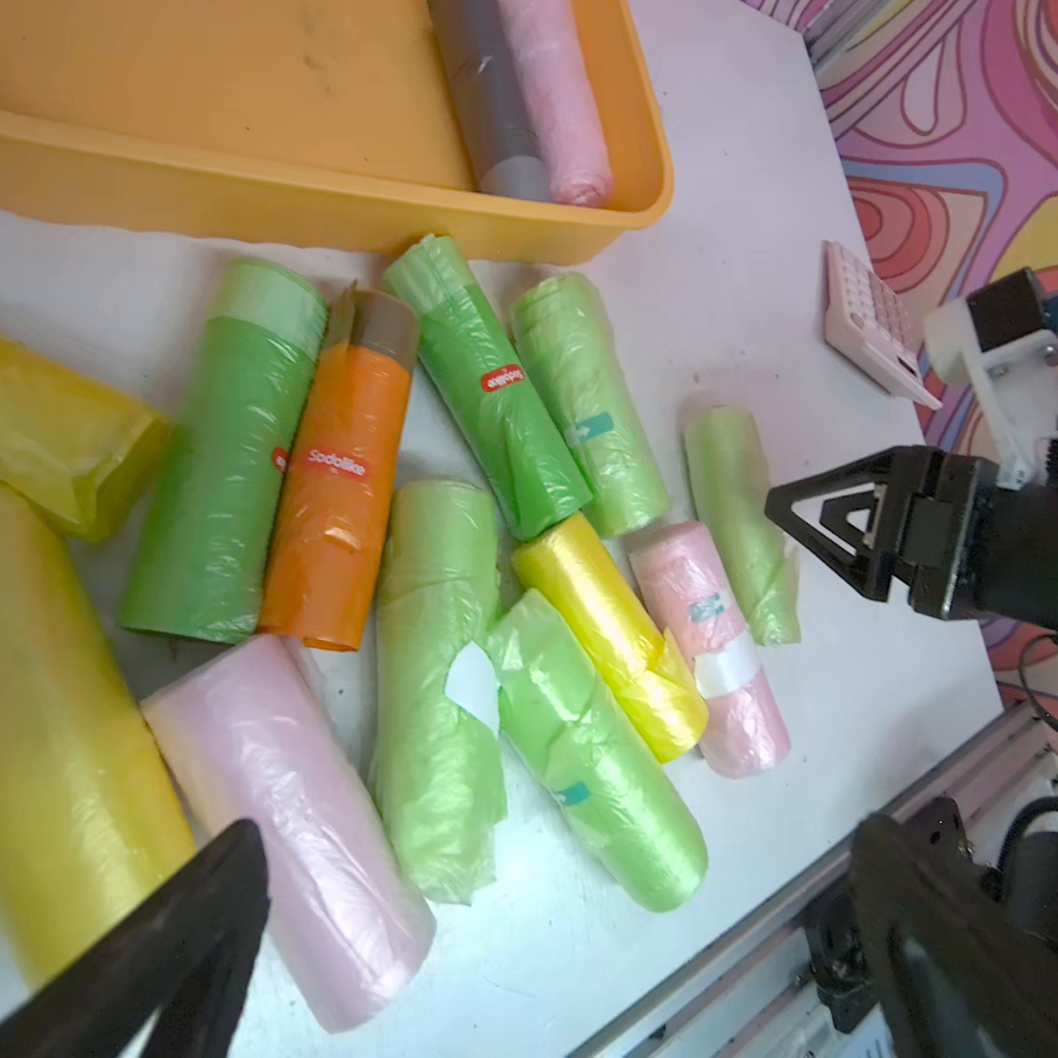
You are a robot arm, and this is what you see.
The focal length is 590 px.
<question>If the image were rotated by 180 degrees, would the pink roll seen at [241, 725] lie to the right or left of the green roll seen at [576, 740]?</question>
<answer>right</answer>
<question>If you cropped rows off the top of the photo one at a time, which of the green roll seen at [576, 740] or the orange roll seen at [340, 475] would disappear first?</question>
<answer>the orange roll</answer>
<question>A guess about which side of the green roll seen at [576, 740] the pink roll seen at [241, 725] is on turned out incorrect. Which side was guessed, right or left?</question>
<answer>right</answer>
<question>If a horizontal line sweeps down the photo from its top edge, which would it touch first, the orange roll seen at [340, 475] or the green roll seen at [576, 740]?</question>
<answer>the orange roll</answer>
